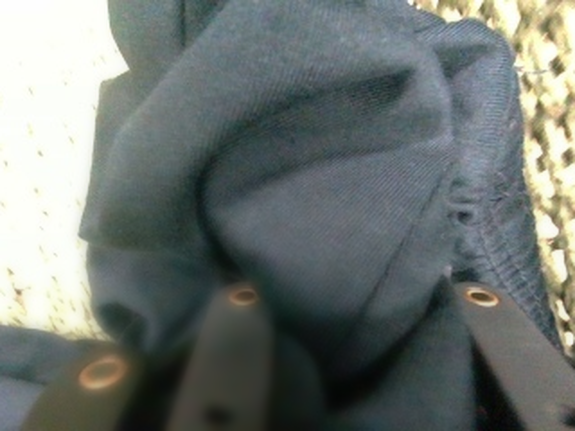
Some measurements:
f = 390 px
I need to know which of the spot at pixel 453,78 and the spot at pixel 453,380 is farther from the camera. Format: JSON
{"value": "spot at pixel 453,78"}
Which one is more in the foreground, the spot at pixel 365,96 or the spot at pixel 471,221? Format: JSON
{"value": "spot at pixel 365,96"}
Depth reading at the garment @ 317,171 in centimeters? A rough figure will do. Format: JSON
{"value_cm": 7}
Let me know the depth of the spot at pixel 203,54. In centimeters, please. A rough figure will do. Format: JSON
{"value_cm": 7}
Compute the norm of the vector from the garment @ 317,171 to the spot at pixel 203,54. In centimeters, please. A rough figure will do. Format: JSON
{"value_cm": 3}
